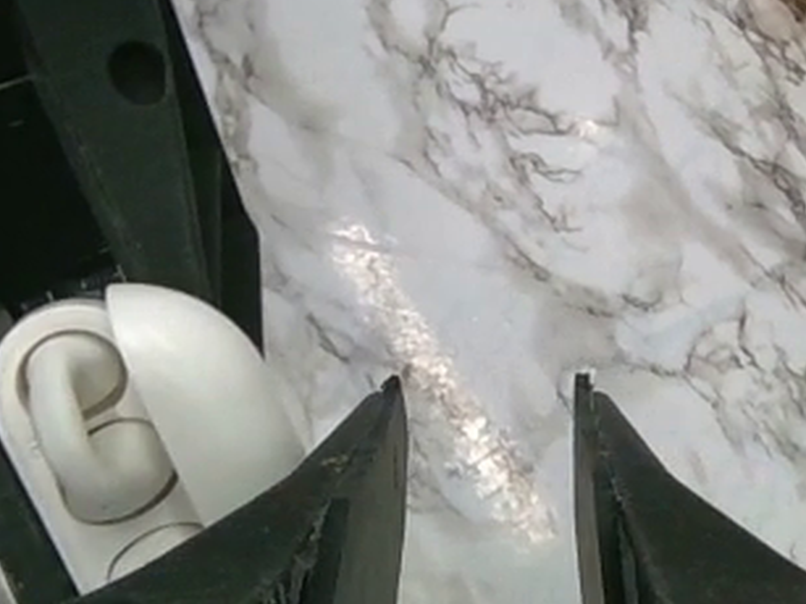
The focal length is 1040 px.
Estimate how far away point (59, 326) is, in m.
0.144
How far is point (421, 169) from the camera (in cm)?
51.4
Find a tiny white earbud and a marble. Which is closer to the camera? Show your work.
Tiny white earbud: at (111, 471), depth ≈ 14.1 cm
Marble: at (550, 135), depth ≈ 52.7 cm
Depths: 14.1 < 52.7
Closer: tiny white earbud
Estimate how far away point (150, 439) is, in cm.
14.5
